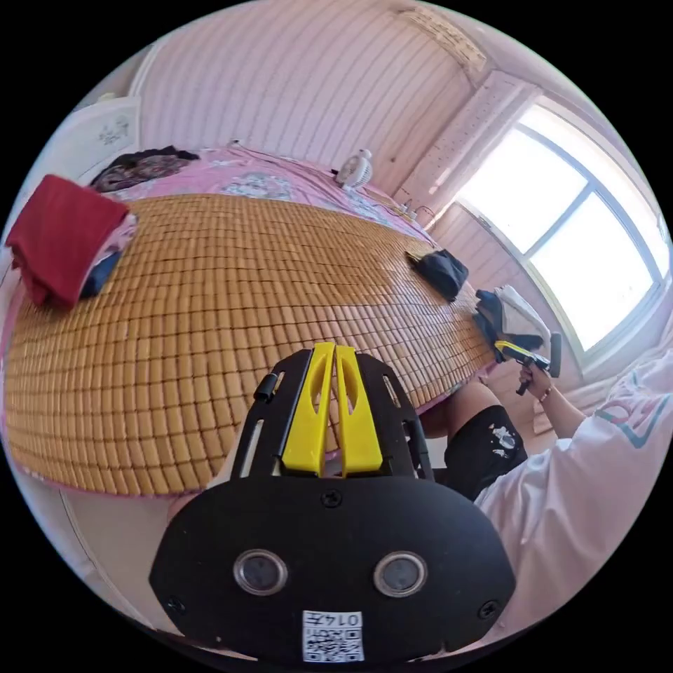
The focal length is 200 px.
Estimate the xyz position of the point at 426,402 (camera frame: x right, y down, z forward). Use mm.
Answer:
(194, 130, 402)

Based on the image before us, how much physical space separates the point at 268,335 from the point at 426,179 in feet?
7.012

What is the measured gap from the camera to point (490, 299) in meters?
0.689

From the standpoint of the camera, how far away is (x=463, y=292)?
0.893 metres

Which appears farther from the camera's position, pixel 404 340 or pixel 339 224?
pixel 339 224

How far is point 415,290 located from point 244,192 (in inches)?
28.39

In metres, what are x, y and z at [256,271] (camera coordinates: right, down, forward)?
(-0.175, -0.152, 0.378)

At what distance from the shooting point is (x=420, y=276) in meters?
0.721

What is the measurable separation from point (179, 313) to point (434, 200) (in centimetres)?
205.4

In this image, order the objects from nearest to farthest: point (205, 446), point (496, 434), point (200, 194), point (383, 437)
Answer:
point (383, 437) < point (205, 446) < point (496, 434) < point (200, 194)

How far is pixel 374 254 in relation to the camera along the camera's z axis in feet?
2.113

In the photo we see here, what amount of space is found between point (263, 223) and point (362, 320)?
0.402m

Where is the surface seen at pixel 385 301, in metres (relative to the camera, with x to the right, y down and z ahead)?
(0.126, -0.116, 0.516)

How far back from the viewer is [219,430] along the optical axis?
0.693 ft

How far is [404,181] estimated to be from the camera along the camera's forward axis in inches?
62.70

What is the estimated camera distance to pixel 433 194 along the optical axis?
4.582 feet

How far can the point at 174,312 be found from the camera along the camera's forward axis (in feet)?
0.828

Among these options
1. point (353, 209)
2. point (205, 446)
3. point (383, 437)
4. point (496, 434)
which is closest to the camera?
point (383, 437)

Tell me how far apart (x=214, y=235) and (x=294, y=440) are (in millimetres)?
511

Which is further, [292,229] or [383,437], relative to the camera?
[292,229]

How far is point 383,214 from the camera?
1002 mm

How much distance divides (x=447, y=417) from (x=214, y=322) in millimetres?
607

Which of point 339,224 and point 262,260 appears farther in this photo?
point 339,224
